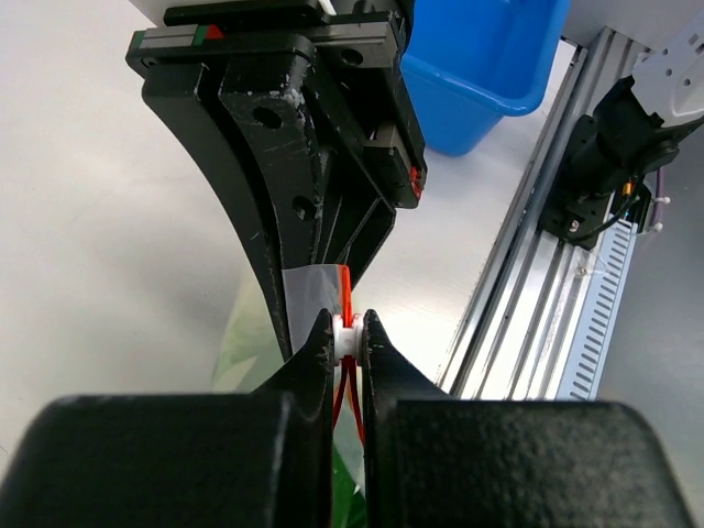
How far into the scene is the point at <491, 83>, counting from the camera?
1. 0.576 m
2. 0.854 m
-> 1
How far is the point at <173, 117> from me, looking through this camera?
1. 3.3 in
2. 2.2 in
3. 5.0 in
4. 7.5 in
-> 3
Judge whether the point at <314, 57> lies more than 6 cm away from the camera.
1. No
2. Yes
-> 2
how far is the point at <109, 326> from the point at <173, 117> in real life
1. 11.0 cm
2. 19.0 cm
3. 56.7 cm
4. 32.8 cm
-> 4
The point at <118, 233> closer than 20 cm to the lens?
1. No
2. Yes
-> 1
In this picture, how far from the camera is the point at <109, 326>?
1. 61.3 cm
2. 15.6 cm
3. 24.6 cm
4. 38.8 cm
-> 4
